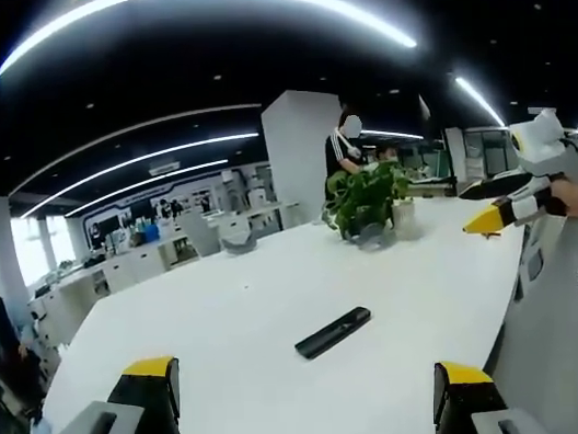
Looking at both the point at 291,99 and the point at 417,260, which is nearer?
the point at 417,260

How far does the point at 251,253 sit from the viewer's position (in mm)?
1013

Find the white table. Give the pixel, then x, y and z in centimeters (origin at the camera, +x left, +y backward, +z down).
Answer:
(253, 350), at (6.8, -35.7, 23.1)

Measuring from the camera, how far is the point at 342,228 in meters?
0.852

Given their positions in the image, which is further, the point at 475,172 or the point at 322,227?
the point at 475,172

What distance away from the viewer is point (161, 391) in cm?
6.2

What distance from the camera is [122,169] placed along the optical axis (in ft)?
13.803

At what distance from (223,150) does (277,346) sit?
5.273 meters

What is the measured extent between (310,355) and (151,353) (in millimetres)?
359

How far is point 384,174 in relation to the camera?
31.24 inches

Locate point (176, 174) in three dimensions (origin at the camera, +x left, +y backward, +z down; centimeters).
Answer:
(256.5, -481.1, -102.7)

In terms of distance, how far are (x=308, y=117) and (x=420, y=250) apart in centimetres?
301.4

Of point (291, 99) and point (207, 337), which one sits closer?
point (207, 337)

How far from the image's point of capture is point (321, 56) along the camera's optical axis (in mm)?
2451

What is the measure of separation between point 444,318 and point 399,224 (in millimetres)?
493

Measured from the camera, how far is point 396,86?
3.028m

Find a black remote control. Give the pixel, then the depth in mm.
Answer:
(332, 333), 342 mm

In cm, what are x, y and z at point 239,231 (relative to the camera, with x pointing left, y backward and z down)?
(62.8, -286.8, 17.7)

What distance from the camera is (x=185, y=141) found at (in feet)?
13.245

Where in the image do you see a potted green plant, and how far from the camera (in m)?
(365, 198), 0.811 m
